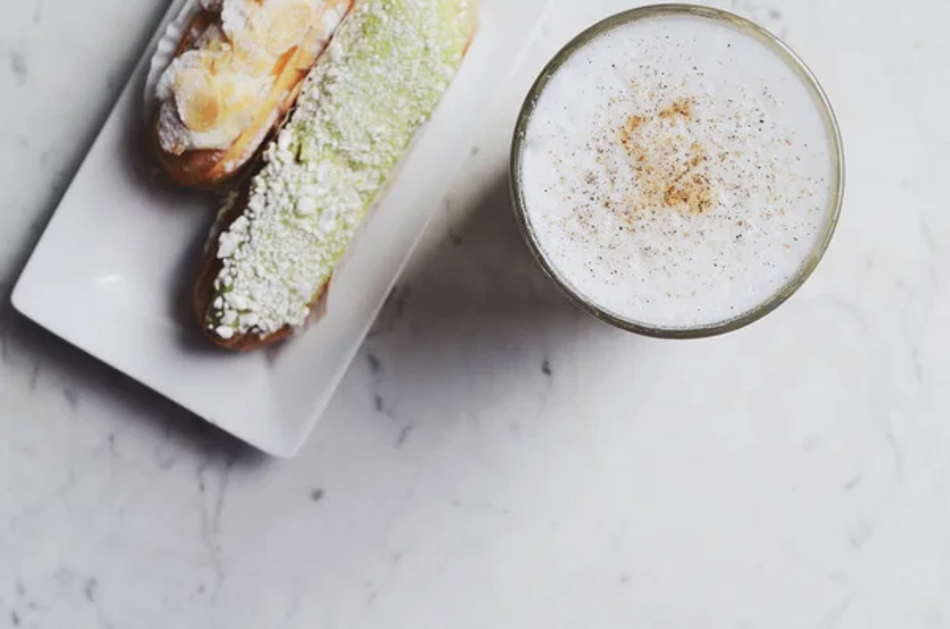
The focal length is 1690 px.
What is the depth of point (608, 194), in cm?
39.5
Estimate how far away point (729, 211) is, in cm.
39.5
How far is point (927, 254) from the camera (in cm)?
45.3
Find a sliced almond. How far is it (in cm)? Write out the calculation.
Location: (198, 100)
Edges: (189, 68), (206, 130)
Size in the image = √((206 - 189)² + (130 - 68)²) = 64 px
Real size ≈ 1.6 cm
Depth = focal length · real size / size in the image = 1690 · 1.6 / 64 = 42.2 cm
